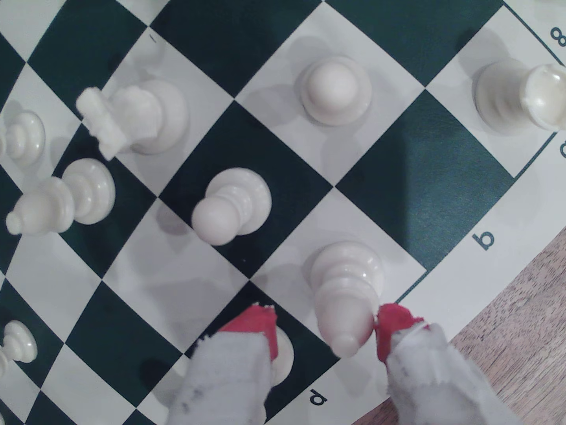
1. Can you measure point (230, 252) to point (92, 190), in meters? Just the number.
0.047
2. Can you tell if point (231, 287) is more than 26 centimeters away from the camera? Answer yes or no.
No
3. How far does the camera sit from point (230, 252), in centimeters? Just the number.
14.2
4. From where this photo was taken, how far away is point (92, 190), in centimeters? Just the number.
13.5
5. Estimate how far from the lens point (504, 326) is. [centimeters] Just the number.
13.6
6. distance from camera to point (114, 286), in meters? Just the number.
0.151
